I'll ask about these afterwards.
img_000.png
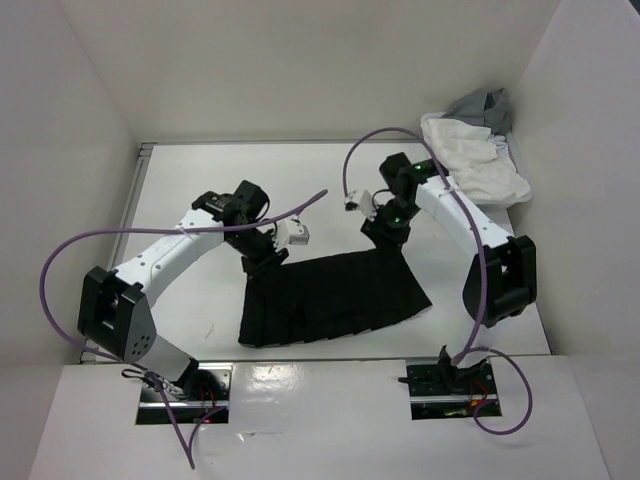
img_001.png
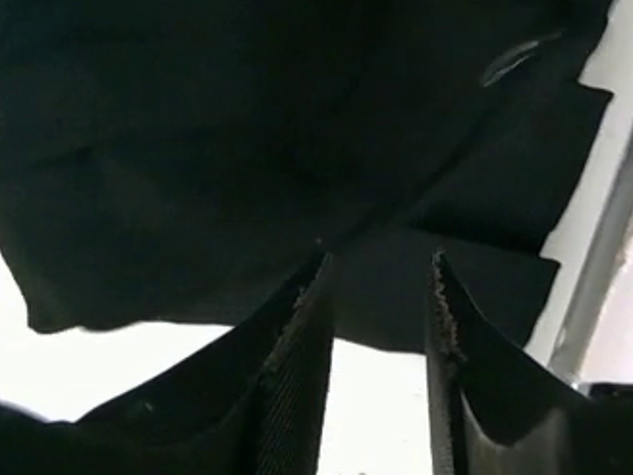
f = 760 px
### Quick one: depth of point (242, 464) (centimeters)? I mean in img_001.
The camera sees point (242, 464) at a depth of 7.9 centimeters.

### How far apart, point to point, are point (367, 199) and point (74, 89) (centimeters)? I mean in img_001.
As the crow flies, point (367, 199) to point (74, 89) is 10.4 centimeters.

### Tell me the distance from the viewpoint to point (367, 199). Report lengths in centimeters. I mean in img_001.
From the lens, point (367, 199) is about 27.3 centimeters away.

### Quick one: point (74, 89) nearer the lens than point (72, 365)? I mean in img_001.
Yes.

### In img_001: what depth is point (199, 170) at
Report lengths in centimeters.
The camera depth at point (199, 170) is 25.4 centimeters.

